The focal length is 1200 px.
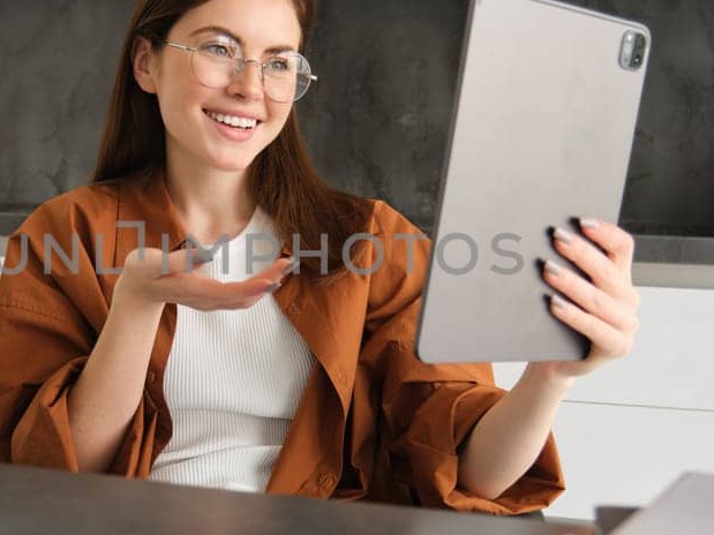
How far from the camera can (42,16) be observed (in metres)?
2.78

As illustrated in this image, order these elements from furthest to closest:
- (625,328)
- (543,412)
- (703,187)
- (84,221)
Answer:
(703,187), (84,221), (543,412), (625,328)

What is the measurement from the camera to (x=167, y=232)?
1.20 meters

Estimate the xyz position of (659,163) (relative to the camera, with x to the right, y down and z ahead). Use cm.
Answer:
(61, -21, 250)

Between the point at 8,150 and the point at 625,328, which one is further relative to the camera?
the point at 8,150

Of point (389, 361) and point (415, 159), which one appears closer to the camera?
point (389, 361)

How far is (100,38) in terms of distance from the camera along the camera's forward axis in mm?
2751

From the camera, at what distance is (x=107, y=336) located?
3.26 feet

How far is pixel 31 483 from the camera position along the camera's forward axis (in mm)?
555

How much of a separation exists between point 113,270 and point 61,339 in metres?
0.09

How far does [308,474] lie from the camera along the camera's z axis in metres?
1.10

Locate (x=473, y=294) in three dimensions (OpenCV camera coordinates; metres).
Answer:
(0.07, 0.02, 0.74)

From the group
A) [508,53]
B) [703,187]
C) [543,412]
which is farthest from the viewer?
[703,187]

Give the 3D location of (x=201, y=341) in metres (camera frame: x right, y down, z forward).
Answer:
(-0.15, 0.07, 1.16)

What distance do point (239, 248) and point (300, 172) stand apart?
0.35 feet

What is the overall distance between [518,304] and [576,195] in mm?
80

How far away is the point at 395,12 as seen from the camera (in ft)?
8.55

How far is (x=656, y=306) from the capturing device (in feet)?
6.20

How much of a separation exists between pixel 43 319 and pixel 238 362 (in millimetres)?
192

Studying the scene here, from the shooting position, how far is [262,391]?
1.15m

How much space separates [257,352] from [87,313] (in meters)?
0.17

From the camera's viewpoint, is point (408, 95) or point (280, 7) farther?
point (408, 95)

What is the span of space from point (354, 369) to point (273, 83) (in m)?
0.29
